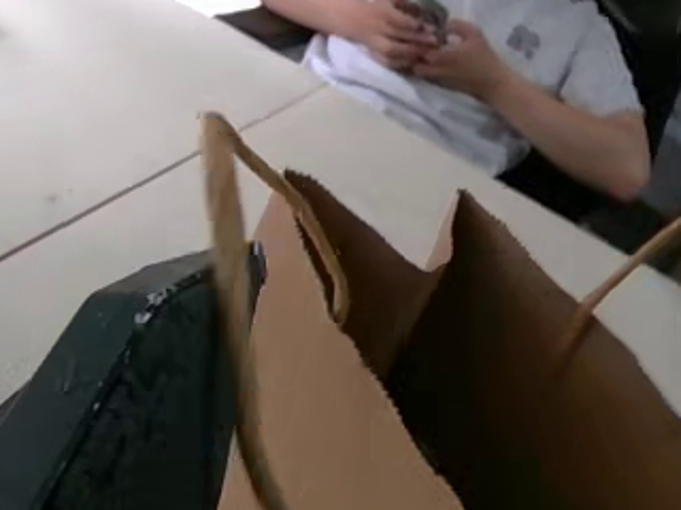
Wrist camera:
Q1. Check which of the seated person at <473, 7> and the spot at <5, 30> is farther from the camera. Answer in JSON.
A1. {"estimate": "seated person at <473, 7>"}

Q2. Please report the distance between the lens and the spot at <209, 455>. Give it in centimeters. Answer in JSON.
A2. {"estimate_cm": 8.8}

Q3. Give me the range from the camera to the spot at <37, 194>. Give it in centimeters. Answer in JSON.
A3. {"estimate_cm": 47.3}

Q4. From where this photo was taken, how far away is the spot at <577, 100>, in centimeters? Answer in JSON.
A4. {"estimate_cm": 116.3}

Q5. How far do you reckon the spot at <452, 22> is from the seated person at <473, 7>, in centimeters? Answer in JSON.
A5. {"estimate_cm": 11.6}

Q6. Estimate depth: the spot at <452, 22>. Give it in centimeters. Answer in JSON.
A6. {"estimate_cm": 113.6}

